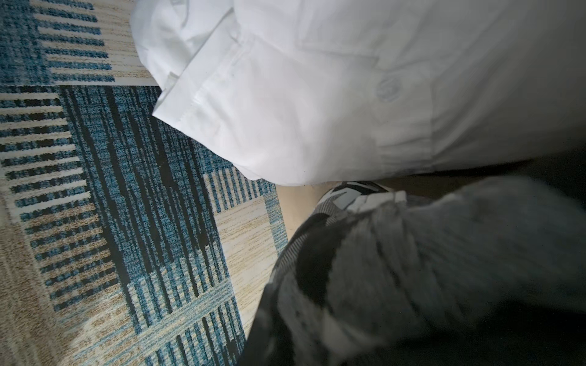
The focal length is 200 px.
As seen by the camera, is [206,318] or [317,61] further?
[206,318]

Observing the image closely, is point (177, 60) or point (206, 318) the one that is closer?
point (177, 60)

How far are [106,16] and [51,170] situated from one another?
0.210m

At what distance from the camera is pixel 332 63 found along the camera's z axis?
11.9cm

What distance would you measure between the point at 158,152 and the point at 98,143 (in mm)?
70

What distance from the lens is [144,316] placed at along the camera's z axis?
29.3 cm

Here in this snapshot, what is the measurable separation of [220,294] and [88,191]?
24.7cm

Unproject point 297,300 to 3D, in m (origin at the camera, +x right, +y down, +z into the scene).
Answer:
(0.004, 0.038, 0.068)

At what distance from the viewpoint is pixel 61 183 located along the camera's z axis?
9.79 inches

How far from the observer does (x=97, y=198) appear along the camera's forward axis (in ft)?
0.880

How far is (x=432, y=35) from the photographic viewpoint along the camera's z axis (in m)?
0.092

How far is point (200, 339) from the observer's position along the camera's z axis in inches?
13.35

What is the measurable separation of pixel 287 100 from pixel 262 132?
3.6 cm

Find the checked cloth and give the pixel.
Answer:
[412, 253]

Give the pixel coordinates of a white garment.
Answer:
(317, 95)

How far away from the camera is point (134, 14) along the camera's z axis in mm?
170

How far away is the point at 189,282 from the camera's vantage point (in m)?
0.333

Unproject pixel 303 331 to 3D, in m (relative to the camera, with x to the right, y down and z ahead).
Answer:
(0.005, 0.043, 0.062)

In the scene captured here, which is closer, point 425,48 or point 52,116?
point 425,48
